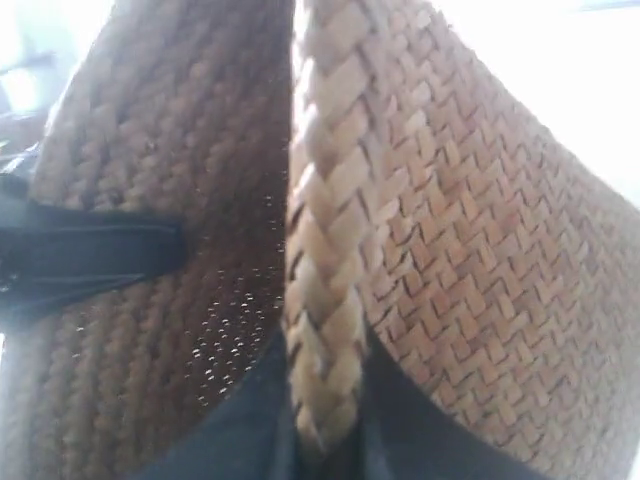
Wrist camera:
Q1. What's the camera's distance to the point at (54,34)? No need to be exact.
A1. 2738 millimeters.

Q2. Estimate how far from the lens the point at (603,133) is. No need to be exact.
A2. 673 millimeters.

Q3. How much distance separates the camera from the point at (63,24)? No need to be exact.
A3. 2730 millimeters.

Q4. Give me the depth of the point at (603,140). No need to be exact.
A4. 672 millimeters.

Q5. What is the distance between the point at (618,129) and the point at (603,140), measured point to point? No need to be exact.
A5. 22 millimeters.

